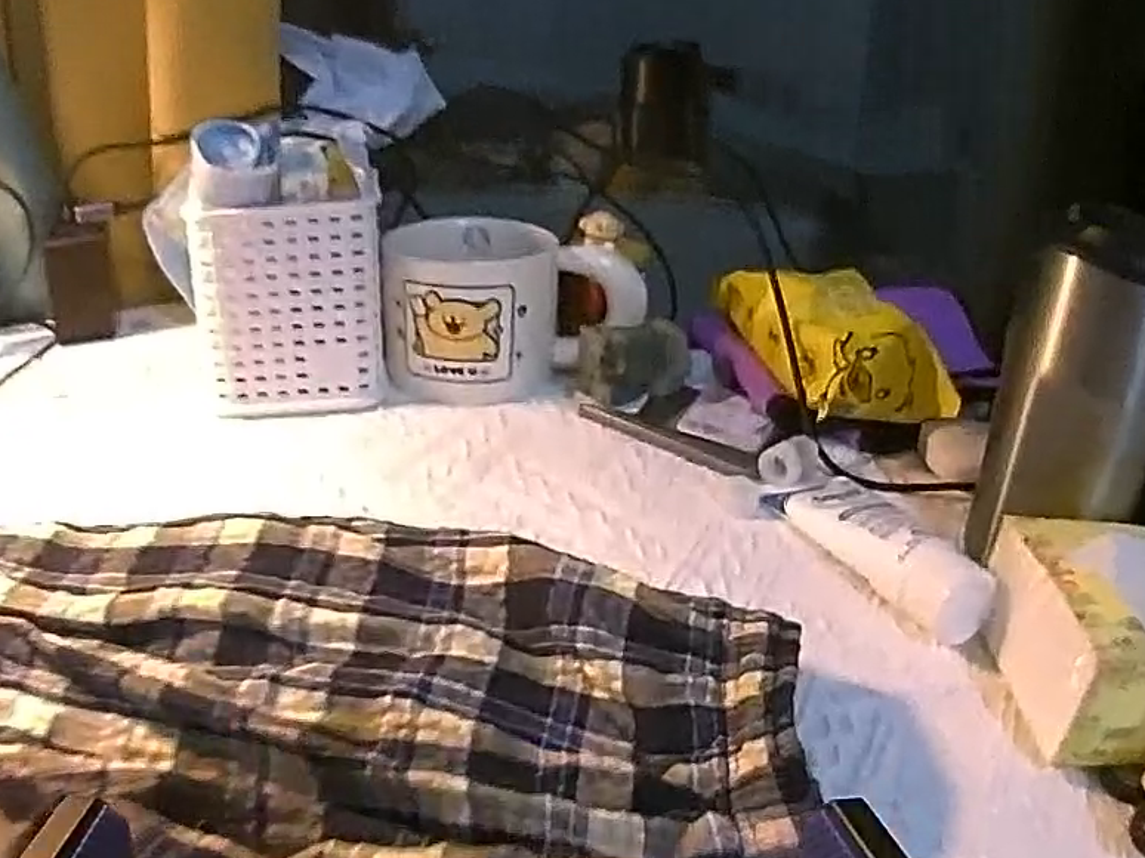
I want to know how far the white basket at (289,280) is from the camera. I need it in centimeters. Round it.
around 43 cm
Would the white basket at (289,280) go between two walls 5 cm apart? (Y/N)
N
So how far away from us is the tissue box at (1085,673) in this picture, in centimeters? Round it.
around 24 cm
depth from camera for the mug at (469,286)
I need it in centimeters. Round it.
around 45 cm
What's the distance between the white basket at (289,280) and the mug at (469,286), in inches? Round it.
around 4 in
